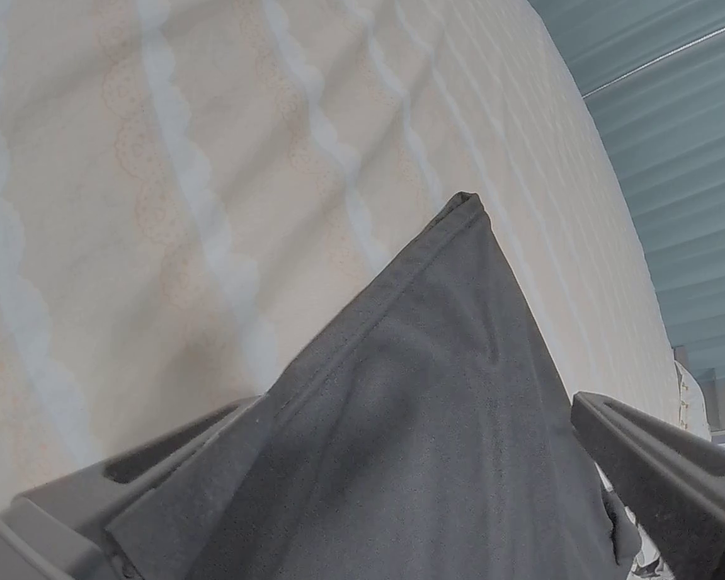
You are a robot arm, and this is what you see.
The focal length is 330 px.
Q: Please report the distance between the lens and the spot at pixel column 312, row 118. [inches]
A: around 6.5 in
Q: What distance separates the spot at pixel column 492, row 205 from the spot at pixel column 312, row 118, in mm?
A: around 175 mm
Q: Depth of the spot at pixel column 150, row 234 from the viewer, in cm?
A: around 11.5 cm
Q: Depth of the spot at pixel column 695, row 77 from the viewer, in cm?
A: around 69.9 cm
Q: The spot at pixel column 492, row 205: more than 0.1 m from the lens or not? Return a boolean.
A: true
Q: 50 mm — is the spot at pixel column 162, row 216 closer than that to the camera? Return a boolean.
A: false
